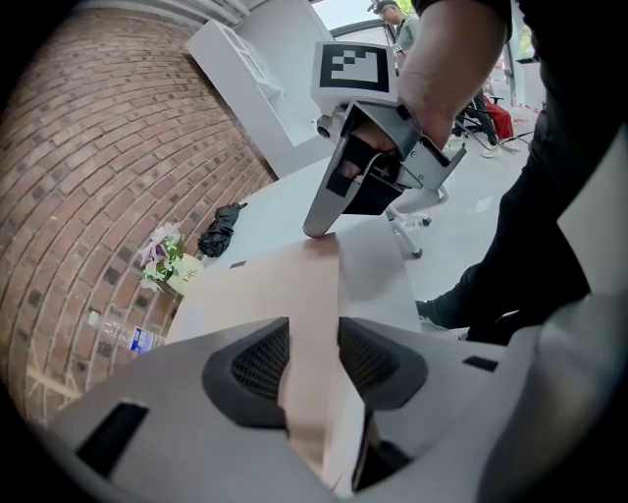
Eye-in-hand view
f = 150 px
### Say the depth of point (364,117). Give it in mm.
87 mm.

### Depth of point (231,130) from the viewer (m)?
0.796 m.

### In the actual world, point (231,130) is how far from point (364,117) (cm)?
118.2 cm.

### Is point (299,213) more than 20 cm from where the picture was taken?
Yes.

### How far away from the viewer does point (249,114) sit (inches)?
29.8 in.

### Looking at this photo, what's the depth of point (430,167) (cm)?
10.2 cm.

